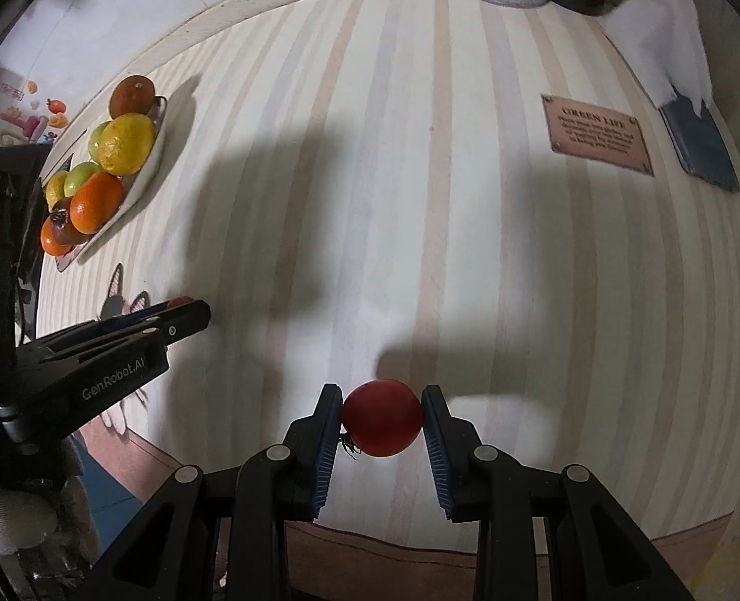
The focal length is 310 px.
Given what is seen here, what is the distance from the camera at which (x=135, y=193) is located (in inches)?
8.26

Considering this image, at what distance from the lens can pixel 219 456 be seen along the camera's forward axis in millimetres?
170

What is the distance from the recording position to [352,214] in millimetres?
166

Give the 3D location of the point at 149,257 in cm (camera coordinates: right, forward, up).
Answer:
(-18.7, 21.5, 3.8)

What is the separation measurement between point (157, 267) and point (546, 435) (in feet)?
0.939

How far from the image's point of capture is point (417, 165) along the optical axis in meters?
0.161

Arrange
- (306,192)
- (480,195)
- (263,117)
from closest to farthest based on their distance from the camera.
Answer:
(480,195)
(306,192)
(263,117)

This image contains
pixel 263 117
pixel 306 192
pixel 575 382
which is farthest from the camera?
pixel 263 117

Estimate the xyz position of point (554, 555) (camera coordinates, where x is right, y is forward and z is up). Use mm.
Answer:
(42, 44, -59)

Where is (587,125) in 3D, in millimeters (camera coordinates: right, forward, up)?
(133, 136, 111)

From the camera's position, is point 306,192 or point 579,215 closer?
point 579,215

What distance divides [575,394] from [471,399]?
0.053 meters

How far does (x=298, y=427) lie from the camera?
0.086 meters

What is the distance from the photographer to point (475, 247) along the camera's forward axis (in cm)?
14.7

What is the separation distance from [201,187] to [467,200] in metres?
0.192

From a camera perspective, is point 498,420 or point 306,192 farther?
point 306,192

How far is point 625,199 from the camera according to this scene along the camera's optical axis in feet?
0.412

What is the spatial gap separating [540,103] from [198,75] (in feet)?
1.140

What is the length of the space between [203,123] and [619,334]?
346mm

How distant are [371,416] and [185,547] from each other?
0.256 ft

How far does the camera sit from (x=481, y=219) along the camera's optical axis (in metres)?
0.147

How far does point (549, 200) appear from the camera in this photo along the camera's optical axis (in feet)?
0.456

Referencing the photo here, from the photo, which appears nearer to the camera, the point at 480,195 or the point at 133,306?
the point at 480,195
